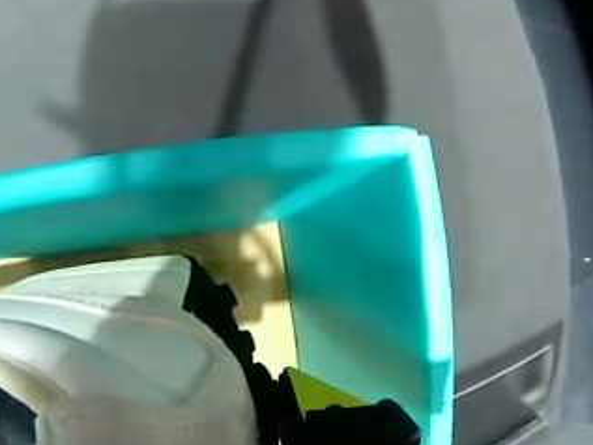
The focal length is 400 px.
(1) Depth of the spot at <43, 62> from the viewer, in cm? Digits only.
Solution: 19.0
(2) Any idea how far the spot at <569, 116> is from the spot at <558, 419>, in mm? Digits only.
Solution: 320
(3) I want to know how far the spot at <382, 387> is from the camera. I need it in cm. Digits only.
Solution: 12.8
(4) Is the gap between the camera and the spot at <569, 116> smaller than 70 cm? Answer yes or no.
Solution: yes
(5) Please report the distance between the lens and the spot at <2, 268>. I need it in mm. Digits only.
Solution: 174
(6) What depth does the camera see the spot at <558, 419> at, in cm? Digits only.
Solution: 32.6
